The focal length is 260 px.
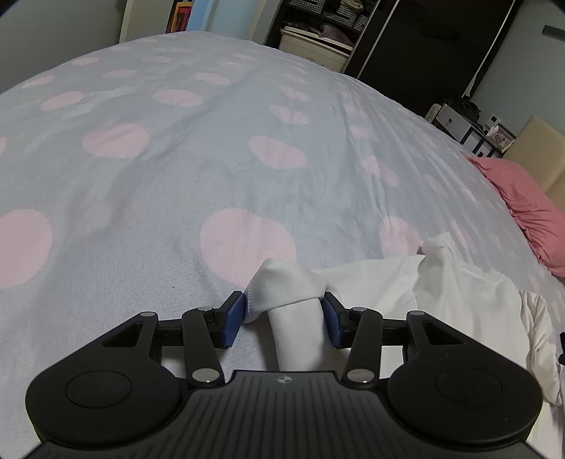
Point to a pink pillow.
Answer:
(530, 208)

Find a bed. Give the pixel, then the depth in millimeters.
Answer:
[169, 184], 214 millimeters

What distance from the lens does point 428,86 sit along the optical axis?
1.723 m

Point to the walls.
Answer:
(53, 31)

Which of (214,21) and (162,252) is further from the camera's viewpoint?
(214,21)

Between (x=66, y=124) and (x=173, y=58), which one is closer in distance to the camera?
(x=66, y=124)

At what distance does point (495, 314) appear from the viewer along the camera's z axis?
0.799 ft

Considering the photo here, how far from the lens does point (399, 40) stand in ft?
4.997

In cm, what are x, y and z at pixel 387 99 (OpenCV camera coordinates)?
(47.7, -62.7, 102.8)

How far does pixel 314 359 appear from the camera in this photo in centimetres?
12.8

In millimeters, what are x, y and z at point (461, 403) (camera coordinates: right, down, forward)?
(42, 39, 43)

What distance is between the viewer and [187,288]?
0.524 feet

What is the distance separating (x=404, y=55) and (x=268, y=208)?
7.242 ft

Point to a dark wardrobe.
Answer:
(423,53)

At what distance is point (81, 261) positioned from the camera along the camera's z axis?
139 mm

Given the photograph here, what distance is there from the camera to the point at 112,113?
259 millimetres

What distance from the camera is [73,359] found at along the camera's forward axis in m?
0.054

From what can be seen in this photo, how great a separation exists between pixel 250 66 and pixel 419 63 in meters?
1.851

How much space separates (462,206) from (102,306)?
0.604 metres

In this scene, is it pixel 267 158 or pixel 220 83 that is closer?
pixel 267 158

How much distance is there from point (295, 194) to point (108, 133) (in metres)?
0.219
